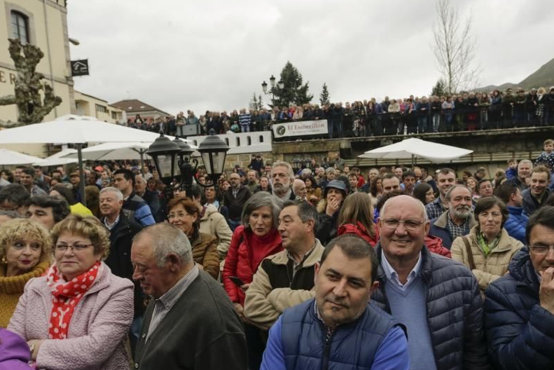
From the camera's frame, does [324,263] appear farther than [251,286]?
No

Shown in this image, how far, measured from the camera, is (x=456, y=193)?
14.1ft

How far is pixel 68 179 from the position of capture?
13.2 metres

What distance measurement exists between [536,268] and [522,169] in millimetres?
5957

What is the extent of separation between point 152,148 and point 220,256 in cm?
138

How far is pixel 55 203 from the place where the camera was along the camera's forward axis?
13.5ft

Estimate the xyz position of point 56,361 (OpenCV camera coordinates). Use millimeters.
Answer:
(-1155, 928, 2114)

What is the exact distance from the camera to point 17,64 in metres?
12.7

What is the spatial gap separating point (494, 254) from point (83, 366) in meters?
3.15

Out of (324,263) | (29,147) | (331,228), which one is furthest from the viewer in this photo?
(29,147)

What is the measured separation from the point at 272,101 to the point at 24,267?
4467 cm

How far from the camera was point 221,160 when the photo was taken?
4702mm

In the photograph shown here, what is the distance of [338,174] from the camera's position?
1024cm

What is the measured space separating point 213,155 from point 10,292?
2.45 metres

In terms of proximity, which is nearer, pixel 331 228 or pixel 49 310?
pixel 49 310

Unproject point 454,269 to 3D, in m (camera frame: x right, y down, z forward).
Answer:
(1.00, 0.47, 2.22)

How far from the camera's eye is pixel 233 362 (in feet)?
6.34

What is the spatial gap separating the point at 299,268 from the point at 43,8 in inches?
988

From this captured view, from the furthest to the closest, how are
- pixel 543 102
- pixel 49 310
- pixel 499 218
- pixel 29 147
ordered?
pixel 29 147 → pixel 543 102 → pixel 499 218 → pixel 49 310

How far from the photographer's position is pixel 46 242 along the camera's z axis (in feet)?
9.58

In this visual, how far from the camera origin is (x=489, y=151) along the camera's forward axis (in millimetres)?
17517

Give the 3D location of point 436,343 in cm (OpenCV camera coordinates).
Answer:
(84, 84, 207)

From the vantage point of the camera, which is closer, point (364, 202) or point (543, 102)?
point (364, 202)
